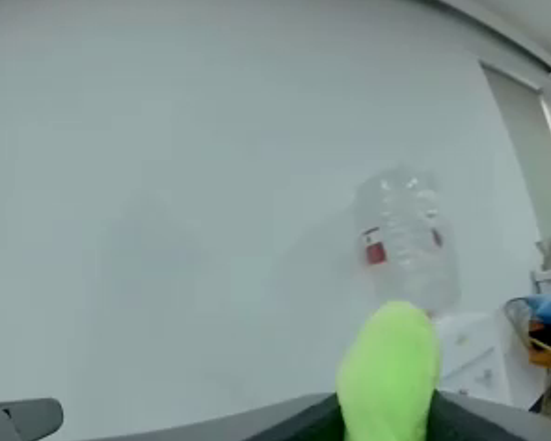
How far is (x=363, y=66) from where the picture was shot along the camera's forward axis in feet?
4.010

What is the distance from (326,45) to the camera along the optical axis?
120.1 cm

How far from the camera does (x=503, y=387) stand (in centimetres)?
57.7

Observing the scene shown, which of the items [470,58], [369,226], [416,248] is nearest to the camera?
[416,248]

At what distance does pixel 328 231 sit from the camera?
0.951 meters

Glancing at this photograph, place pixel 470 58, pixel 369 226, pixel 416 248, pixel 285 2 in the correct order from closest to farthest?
pixel 416 248 < pixel 369 226 < pixel 285 2 < pixel 470 58

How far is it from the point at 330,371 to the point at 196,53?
1.200 m

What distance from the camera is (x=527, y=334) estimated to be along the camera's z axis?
2.458 feet

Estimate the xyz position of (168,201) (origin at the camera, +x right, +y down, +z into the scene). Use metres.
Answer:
(-0.315, -0.056, 0.879)

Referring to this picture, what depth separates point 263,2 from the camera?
1.190 meters

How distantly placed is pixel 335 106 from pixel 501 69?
2.157 meters

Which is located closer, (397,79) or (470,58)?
(397,79)

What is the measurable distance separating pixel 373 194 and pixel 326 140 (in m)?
0.326

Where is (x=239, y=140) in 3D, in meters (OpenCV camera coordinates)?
(-0.126, -0.262, 0.979)

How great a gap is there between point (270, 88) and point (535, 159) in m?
2.424

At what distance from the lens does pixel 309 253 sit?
916 mm

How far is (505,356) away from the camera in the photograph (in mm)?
954

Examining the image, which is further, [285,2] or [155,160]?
[285,2]

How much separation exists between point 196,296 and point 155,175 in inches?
14.66

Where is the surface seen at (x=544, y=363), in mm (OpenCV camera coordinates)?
(1003, 569, 674)

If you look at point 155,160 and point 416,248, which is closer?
point 416,248

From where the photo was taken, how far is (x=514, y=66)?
1.931 m

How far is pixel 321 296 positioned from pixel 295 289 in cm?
8.8
